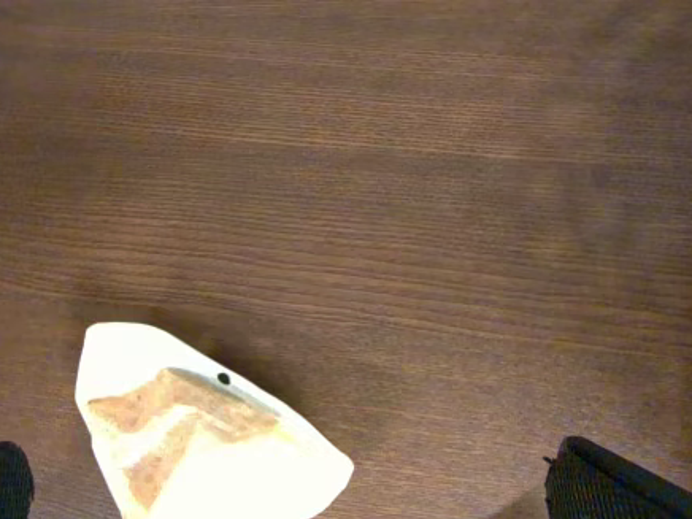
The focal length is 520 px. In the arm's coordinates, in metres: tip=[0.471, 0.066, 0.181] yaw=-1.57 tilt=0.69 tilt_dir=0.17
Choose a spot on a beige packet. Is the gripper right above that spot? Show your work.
Beige packet: pixel (224, 470)
Going straight down, the gripper lands at: (346, 425)
Gap right in the image ~ -0.054 m
Gap up in the image ~ -0.019 m
Image right, in the arm's axes = (cos(yaw), sin(yaw)) = (cos(-1.57), sin(-1.57)) = (0.001, -1.000)
Image up, in the arm's axes = (-sin(yaw), cos(yaw)) = (1.000, 0.001)
Move = gap right * image right + gap up * image up = -0.054 * (0.001, -1.000) + (-0.019) * (1.000, 0.001) = (-0.019, 0.054) m
Target = tip + move = (0.471, 0.066) + (-0.019, 0.054) = (0.452, 0.120) m
Length of the move = sqrt((-0.019)**2 + 0.054**2) = 0.057 m
Lined up (within 0.02 m)? 0.057 >= 0.02, so no
